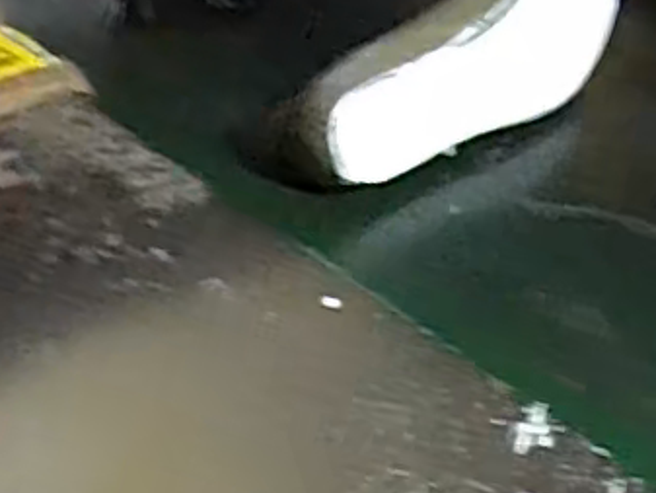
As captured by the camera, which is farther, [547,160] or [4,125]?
[547,160]

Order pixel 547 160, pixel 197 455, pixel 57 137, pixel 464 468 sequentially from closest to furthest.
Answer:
pixel 464 468 < pixel 197 455 < pixel 57 137 < pixel 547 160

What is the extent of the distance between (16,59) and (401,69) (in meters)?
0.238

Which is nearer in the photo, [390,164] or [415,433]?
[415,433]

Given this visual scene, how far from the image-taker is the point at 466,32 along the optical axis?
67.1 cm

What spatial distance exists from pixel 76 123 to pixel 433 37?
21.2 centimetres

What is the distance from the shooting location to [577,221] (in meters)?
0.621

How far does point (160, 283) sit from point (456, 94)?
0.219 meters

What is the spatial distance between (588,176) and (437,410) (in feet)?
1.369

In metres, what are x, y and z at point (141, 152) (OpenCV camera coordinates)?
(-0.104, -0.052, 0.635)

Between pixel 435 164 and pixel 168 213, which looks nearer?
pixel 168 213

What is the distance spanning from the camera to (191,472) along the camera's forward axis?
53.8cm

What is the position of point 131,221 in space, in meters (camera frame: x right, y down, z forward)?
(-0.101, -0.013, 0.588)

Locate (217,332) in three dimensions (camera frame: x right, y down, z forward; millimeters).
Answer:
(-54, 42, 550)

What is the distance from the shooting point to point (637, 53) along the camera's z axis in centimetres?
83.7

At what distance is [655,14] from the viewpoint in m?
0.826

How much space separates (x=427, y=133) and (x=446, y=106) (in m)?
0.021

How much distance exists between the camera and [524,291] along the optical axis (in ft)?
2.072

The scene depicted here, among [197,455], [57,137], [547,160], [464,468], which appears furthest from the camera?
[547,160]

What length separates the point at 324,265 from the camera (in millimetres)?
577

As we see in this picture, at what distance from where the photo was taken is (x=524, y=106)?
0.694 meters

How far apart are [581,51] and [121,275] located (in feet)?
1.128

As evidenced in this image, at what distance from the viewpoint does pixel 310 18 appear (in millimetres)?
807
